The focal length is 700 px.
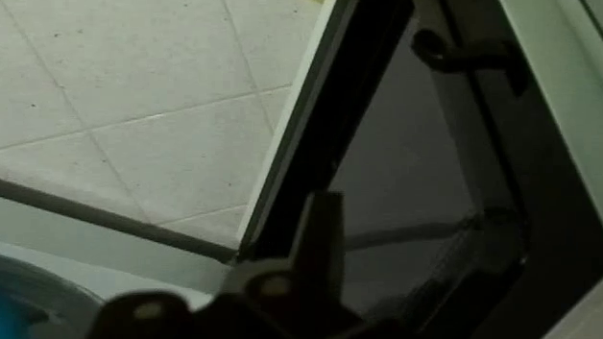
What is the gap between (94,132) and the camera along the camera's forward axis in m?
0.464

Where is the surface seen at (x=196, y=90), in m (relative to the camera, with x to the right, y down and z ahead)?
(-0.064, -0.049, 0.447)

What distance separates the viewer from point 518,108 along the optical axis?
0.192 metres

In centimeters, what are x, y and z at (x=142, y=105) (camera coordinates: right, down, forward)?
(-9.7, -4.0, 45.2)

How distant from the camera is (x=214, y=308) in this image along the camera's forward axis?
0.399 feet

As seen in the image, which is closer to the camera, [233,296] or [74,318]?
[233,296]

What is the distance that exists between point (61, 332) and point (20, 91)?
0.190m

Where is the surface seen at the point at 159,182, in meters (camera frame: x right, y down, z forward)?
(-0.097, 0.009, 0.509)

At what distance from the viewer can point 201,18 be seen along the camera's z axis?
405 mm

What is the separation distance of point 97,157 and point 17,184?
0.056 m

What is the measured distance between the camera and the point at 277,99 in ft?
1.508

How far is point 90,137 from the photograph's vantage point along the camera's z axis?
46.7 cm

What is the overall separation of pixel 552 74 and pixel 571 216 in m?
0.042

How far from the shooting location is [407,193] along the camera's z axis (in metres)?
0.338

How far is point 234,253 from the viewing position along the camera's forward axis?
0.566 meters

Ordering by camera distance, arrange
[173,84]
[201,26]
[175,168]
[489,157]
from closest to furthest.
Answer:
[489,157], [201,26], [173,84], [175,168]

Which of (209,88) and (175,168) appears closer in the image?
(209,88)

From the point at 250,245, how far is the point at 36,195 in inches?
5.71

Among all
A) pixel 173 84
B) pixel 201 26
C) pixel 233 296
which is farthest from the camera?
pixel 173 84

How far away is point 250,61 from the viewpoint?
43.3 cm

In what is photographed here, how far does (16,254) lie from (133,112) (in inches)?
4.53

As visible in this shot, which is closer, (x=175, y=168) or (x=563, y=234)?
(x=563, y=234)

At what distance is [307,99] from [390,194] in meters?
0.086
